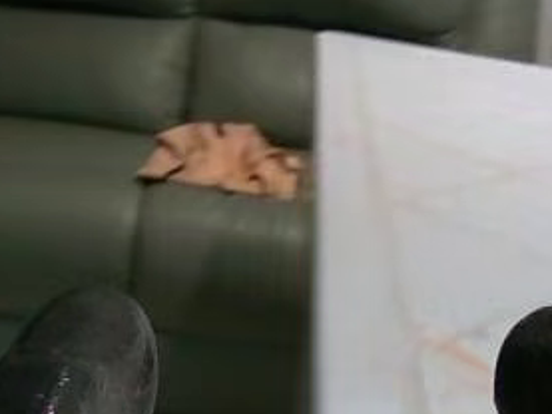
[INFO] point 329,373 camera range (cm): 29.6
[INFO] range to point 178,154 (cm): 124.9
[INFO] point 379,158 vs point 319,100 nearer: point 379,158
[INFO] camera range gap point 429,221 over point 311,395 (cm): 15.7
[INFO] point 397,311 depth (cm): 34.8
